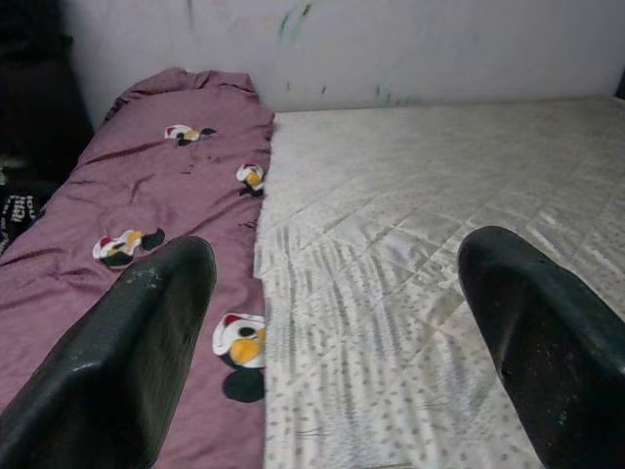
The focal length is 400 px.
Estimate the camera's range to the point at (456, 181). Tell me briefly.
Approximately 91 centimetres.

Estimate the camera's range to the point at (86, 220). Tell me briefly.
Approximately 77 centimetres.

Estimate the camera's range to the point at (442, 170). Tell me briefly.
Approximately 96 centimetres.

